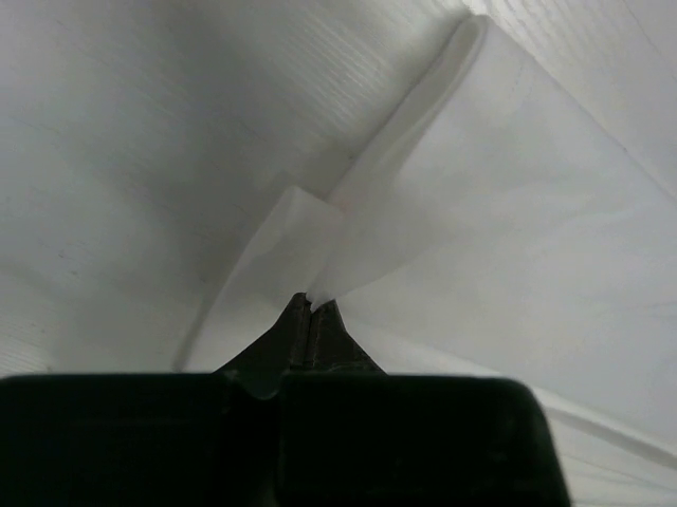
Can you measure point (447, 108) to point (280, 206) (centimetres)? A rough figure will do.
7 centimetres
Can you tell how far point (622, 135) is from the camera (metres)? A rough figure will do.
0.14 metres
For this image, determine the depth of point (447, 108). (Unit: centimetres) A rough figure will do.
13 centimetres
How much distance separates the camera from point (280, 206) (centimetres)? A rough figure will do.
16 centimetres
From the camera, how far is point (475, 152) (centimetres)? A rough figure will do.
14 centimetres
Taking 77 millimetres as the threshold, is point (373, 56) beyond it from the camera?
yes
